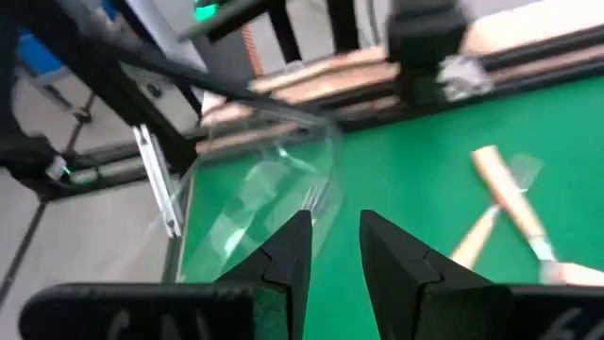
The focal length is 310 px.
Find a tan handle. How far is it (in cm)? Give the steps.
Location: (494, 171)
Edge pixels: (480, 148), (532, 236)
Apparent span = √((532 - 480)² + (236 - 148)²) = 102 px
Real span ≈ 11.1 cm
Depth = focal length · real span / apparent span = 310 · 11.1 / 102 = 33.7 cm
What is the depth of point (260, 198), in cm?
42.9
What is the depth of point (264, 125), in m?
0.484
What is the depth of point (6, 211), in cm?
179.6
